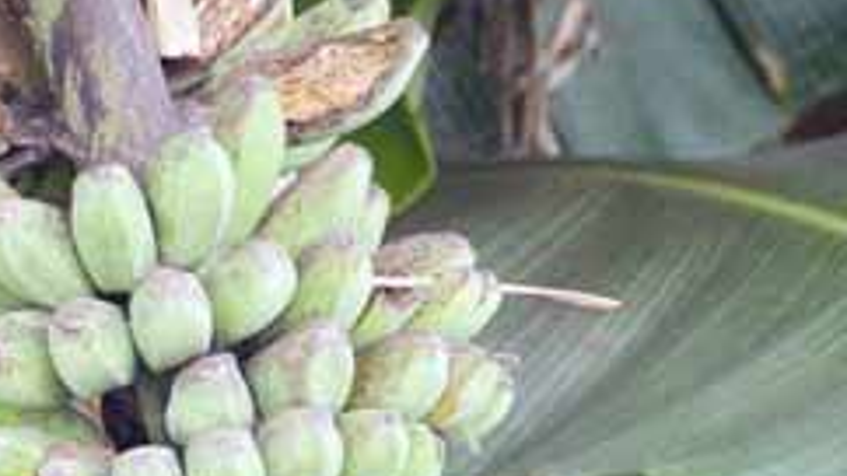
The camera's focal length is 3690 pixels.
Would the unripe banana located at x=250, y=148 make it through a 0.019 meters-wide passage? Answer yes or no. no
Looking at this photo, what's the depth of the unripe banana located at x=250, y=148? approximately 2.03 meters
